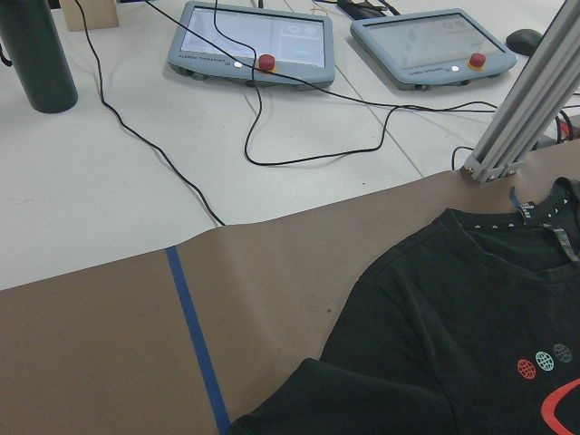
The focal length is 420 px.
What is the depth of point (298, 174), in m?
0.643
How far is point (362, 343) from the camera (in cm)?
37.8
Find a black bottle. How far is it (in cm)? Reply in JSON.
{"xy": [29, 35], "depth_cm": 56.0}
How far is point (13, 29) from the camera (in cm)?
54.9
